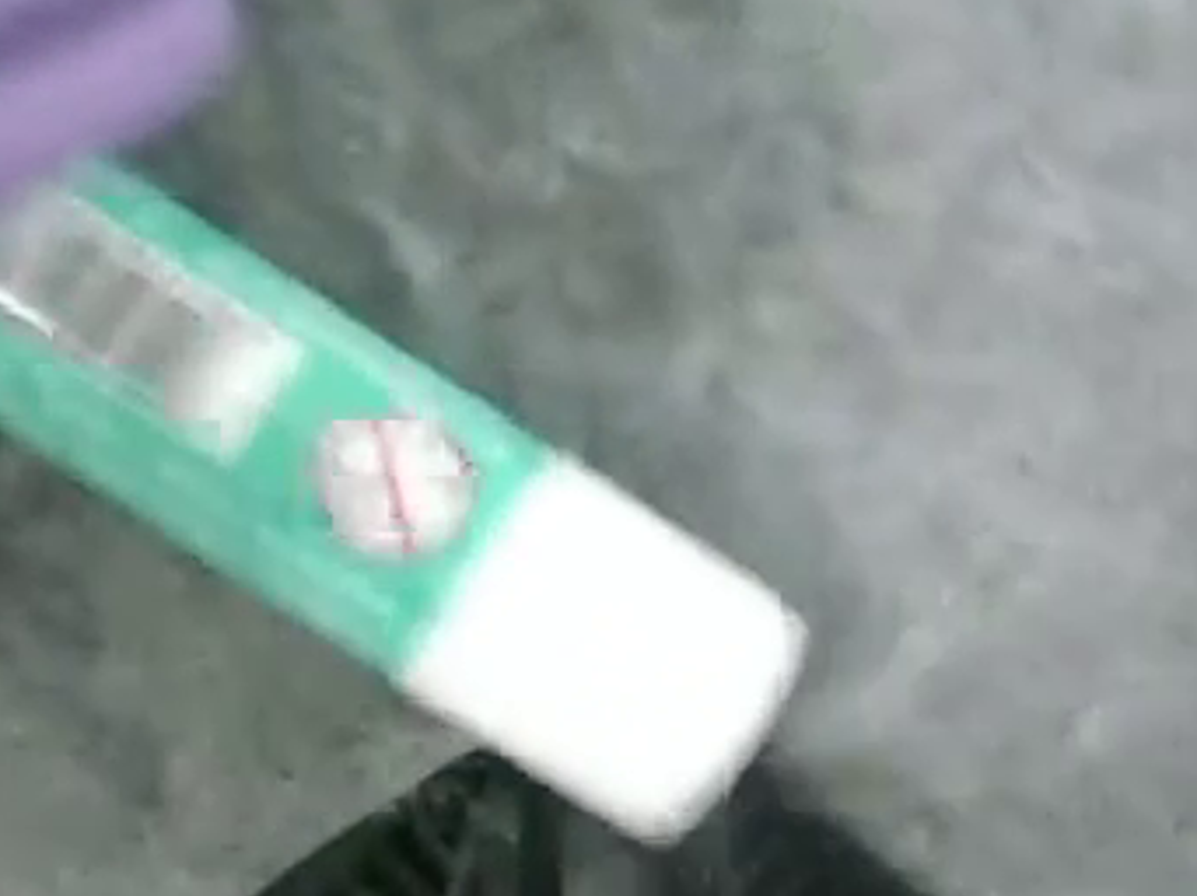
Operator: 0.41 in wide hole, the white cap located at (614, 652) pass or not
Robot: No.
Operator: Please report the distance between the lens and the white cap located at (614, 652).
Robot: 10.8 cm.
